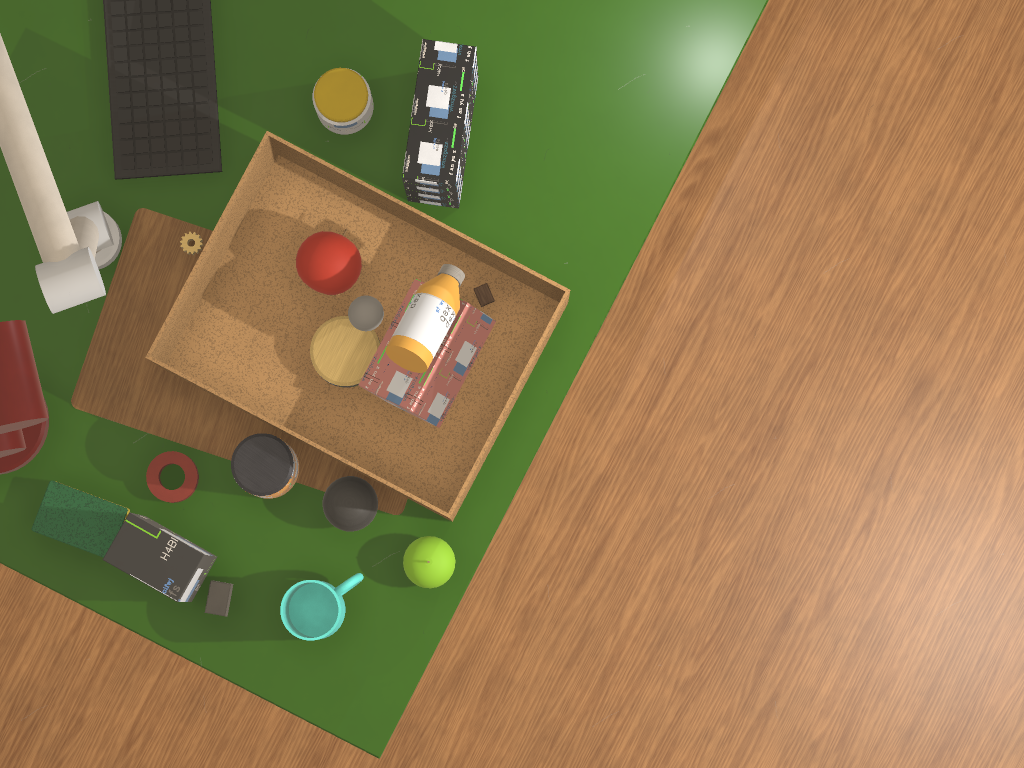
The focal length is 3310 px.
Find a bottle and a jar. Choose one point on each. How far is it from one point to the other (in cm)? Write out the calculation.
Bottle: at (426, 321), depth: about 385.3 cm
Jar: at (343, 101), depth: about 393.1 cm
Difference in the image plane: about 28.2 cm
Depth difference = 393.1 - 385.3 = 7.8 cm
Straight-line distance = sqrt(difference in the image plane^2 + depth difference^2) = sqrt(28.2^2 + 7.8^2) = 29.3 cm
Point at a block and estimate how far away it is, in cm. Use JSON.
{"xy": [484, 295], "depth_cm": 399.5}
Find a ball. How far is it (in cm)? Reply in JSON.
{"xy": [365, 313], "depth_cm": 393.7}
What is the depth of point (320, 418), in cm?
400.2
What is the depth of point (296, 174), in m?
4.022
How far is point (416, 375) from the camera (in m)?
3.910
